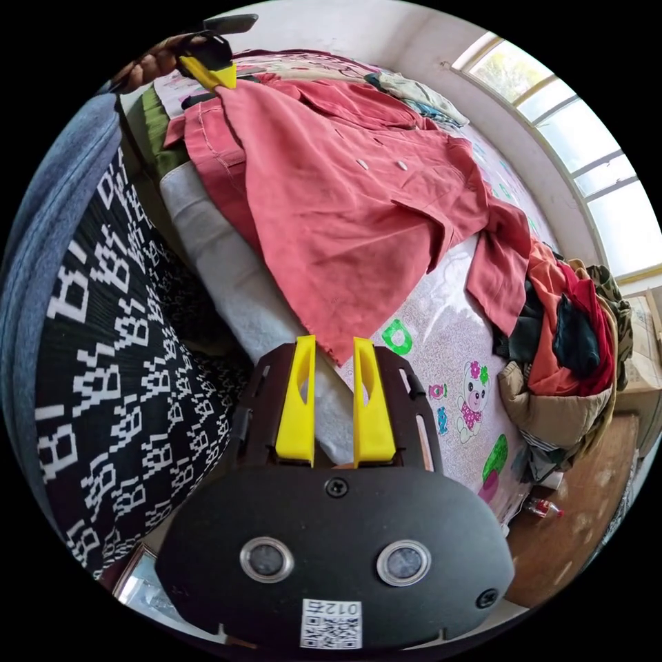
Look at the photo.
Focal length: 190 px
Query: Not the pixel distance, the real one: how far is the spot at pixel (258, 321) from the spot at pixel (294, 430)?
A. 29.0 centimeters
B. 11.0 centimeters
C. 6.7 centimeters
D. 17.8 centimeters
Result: D
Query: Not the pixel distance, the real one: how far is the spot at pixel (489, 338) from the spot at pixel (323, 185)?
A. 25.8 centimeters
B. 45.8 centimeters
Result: B
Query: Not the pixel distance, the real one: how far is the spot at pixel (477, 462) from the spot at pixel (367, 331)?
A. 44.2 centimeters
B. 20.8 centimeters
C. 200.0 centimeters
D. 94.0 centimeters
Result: A
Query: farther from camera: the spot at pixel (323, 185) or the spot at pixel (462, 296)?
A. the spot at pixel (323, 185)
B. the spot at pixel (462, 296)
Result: B
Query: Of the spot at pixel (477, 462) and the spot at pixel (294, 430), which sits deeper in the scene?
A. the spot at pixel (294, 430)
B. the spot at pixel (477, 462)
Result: B
